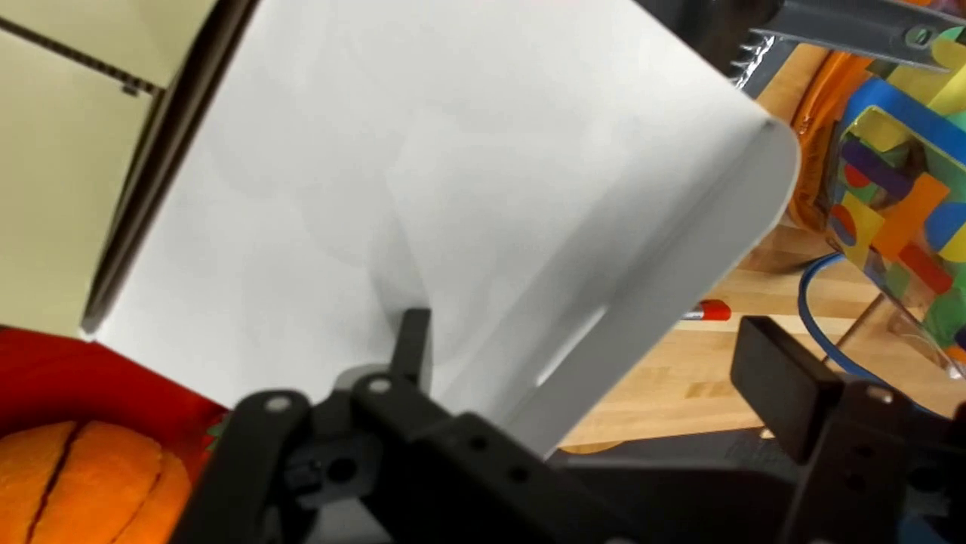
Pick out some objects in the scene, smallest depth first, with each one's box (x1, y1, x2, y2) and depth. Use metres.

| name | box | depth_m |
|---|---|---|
| white cardboard box | [91, 0, 798, 451] | 0.150 |
| orange pumpkin | [0, 422, 191, 544] | 0.316 |
| red container | [0, 329, 226, 480] | 0.325 |
| clear bag of colorful blocks | [816, 36, 966, 373] | 0.384 |
| red marker | [681, 300, 731, 321] | 0.535 |

